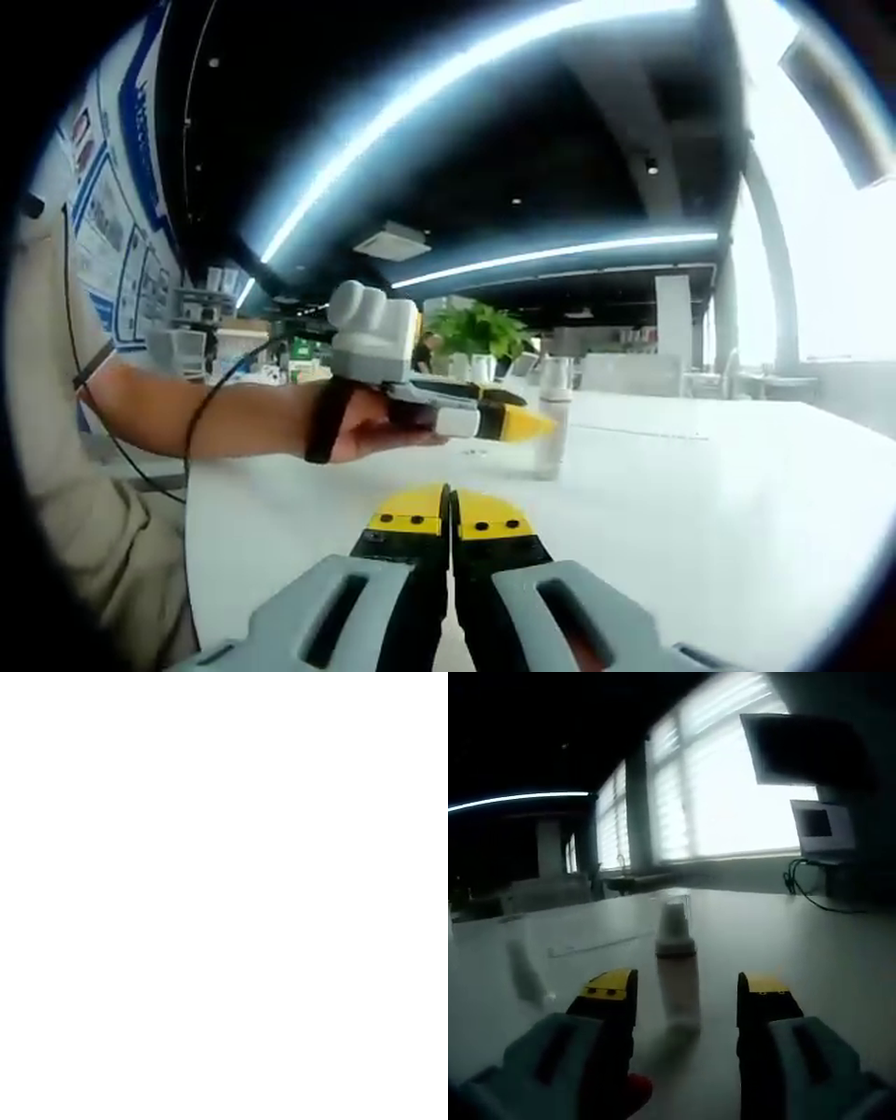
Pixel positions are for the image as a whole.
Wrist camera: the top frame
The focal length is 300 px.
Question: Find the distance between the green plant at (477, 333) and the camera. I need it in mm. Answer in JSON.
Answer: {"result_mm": 982}

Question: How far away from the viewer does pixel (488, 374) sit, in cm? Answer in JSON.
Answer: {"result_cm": 107}

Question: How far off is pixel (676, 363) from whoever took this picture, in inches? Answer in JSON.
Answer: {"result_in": 37}

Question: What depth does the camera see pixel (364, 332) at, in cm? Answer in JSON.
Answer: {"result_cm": 21}

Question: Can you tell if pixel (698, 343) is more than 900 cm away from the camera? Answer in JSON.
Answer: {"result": false}

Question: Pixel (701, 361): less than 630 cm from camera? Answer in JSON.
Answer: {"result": true}

